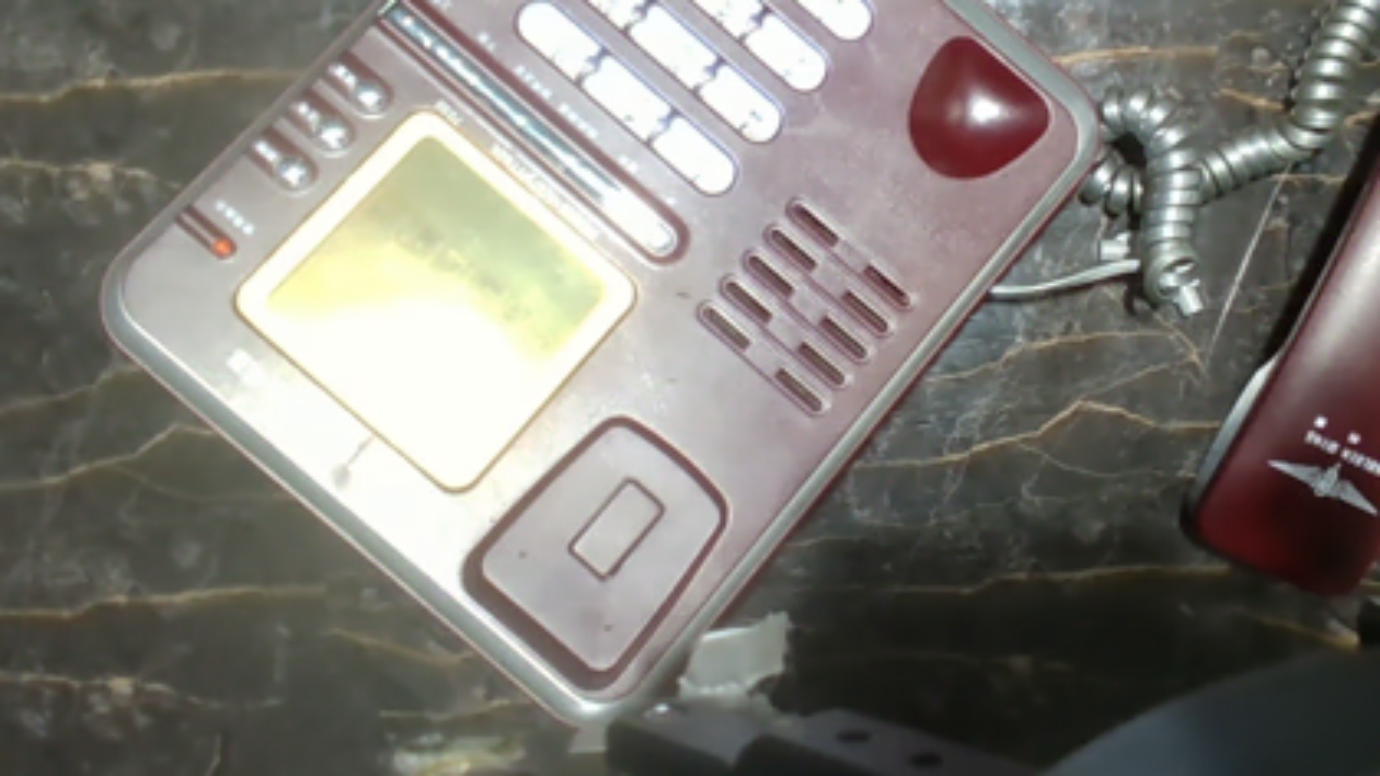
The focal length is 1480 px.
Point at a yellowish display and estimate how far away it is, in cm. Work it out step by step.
Position in the image: (438, 300)
Edge pixels: (327, 201), (548, 398)
Size in pixels = √((548 − 327)² + (398 − 201)²) = 296 px
Actual size ≈ 7.3 cm
Depth = focal length × actual size ÷ size in pixels = 1480 × 7.3 ÷ 296 = 36.5 cm
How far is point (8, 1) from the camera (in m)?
0.423
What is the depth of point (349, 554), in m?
0.427
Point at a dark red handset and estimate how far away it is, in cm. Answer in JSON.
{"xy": [1345, 415], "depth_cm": 38.9}
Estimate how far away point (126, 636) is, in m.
0.428
